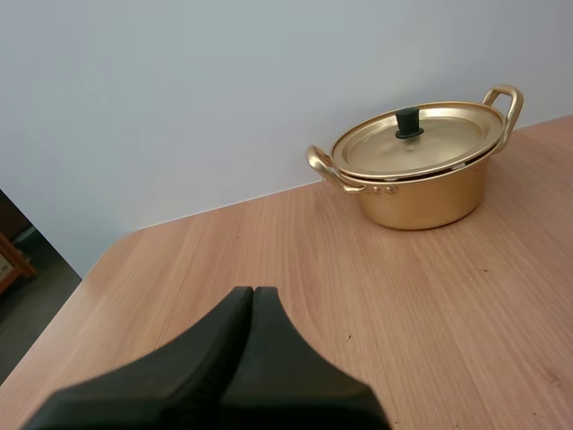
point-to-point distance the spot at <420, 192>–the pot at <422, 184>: 0.9 centimeters
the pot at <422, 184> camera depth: 30.1 centimeters
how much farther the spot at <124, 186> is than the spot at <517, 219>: 19.9 centimeters
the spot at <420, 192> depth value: 30.8 centimeters
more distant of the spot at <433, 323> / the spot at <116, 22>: the spot at <116, 22>
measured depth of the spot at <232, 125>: 46.4 centimeters
